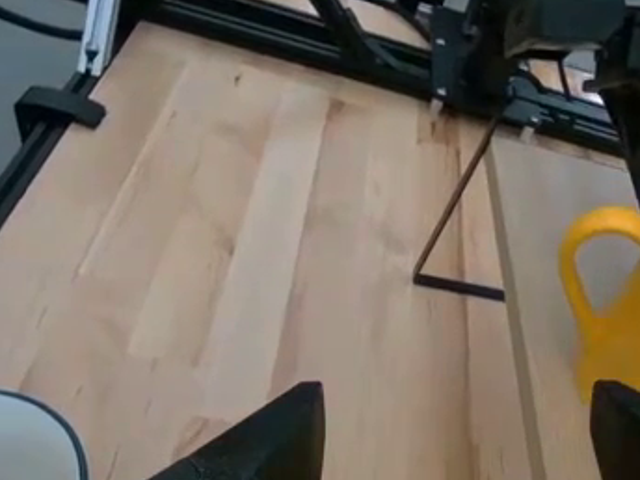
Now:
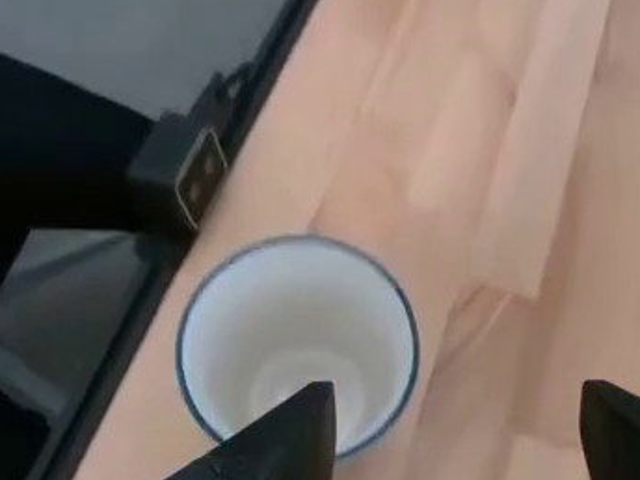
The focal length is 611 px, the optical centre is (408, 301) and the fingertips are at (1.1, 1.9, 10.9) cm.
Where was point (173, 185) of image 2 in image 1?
out of view
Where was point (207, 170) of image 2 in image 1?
out of view
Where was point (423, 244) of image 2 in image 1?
[144, 388]
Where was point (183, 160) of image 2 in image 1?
out of view
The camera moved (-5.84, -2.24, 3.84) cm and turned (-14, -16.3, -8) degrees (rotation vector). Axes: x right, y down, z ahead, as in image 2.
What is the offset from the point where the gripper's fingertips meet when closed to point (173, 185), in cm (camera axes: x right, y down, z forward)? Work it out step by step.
Same point in image 1: out of view, so can't triangulate
Depth: about 29.3 cm
Right of the camera = (x - centre x) * depth / focal length = (173 - 408) * 29.3 / 611 = -11.3 cm
Down from the camera = (y - centre y) * depth / focal length = (185 - 301) * 29.3 / 611 = -5.6 cm
From the fingertips = (right, down, depth) - fingertips = (-11.3, -5.6, 29.3) - (1.1, 1.9, 10.9) = (-12.4, -7.5, 18.4) cm
Is that point where the fingertips would close? no
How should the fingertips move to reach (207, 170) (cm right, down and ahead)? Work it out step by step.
Same point in image 1: out of view, so can't triangulate
Depth: about 32.1 cm
Right of the camera = (x - centre x) * depth / focal length = (207 - 408) * 32.1 / 611 = -10.6 cm
Down from the camera = (y - centre y) * depth / focal length = (170 - 301) * 32.1 / 611 = -6.9 cm
From the fingertips = (right, down, depth) - fingertips = (-10.6, -6.9, 32.1) - (1.1, 1.9, 10.9) = (-11.7, -8.8, 21.2) cm
Is that point where the fingertips would close? no
